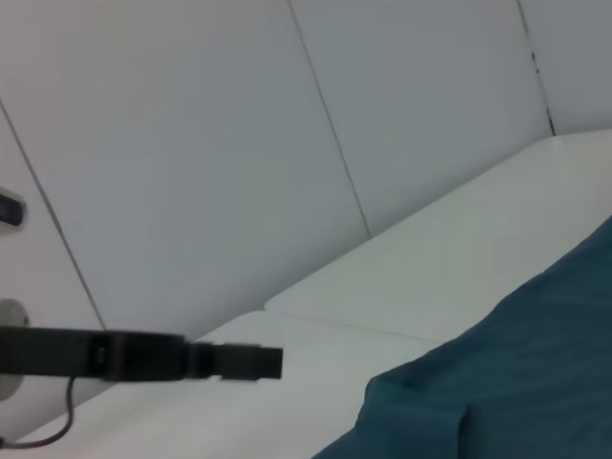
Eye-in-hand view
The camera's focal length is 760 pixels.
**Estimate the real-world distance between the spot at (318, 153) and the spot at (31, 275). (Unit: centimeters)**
40.3 cm

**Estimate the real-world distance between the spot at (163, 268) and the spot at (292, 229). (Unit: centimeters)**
18.8 cm

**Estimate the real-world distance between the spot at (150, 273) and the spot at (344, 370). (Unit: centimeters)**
33.9 cm

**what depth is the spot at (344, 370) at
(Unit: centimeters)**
67.3 cm from the camera.

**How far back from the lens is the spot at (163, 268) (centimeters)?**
Its depth is about 92.6 cm.

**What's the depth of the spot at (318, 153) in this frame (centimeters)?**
103.4 cm, roughly.

